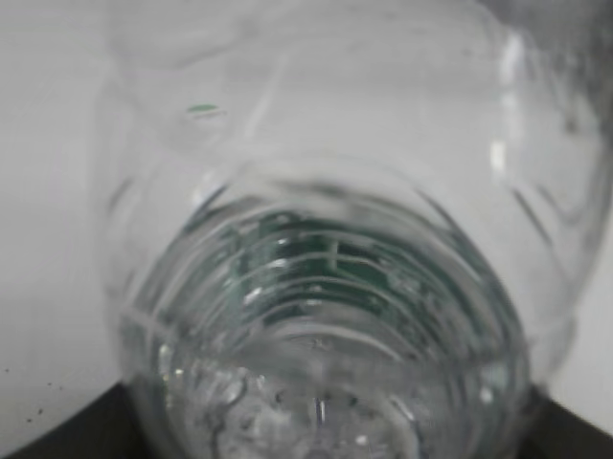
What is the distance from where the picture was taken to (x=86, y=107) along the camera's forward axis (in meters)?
0.278

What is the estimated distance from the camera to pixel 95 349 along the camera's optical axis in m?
0.162

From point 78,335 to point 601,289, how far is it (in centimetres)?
21.2

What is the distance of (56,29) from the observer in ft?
1.158

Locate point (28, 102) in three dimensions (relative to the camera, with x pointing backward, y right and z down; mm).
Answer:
(-277, -162, -65)

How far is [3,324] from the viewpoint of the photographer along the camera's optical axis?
166mm

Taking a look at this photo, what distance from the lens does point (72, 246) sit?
198 mm

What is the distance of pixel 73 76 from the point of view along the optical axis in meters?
0.304

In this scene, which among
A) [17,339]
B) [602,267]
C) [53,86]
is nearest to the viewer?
[17,339]

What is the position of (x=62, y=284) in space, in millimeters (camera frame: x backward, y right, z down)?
(-182, -93, 27)

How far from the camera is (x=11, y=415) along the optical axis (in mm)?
142

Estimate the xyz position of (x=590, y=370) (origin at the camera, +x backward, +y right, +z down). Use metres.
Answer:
(-0.176, 0.105, 0.058)

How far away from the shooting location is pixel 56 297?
0.581 ft

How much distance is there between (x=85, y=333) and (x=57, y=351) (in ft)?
0.033

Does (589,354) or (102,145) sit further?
(102,145)

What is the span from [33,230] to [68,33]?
0.210 meters

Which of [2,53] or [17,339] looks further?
[2,53]

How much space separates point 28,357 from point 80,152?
122mm

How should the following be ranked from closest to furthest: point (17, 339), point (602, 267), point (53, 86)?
point (17, 339) < point (602, 267) < point (53, 86)

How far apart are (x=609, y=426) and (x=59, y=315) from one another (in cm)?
19.4

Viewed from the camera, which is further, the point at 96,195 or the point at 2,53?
the point at 2,53

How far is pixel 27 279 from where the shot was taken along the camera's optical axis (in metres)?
0.182
